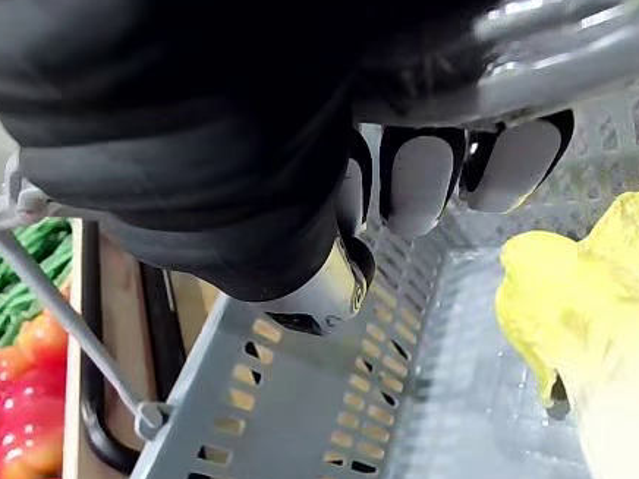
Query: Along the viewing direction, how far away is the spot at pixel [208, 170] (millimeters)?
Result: ~59 mm
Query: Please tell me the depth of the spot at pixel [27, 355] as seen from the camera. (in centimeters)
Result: ~43.5 cm
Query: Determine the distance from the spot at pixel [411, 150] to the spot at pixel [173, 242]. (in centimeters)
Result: ~5.2 cm
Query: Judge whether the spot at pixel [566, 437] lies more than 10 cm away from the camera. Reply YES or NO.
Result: YES
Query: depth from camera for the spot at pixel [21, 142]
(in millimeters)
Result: ~63 mm
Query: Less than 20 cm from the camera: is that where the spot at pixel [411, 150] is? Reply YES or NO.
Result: YES
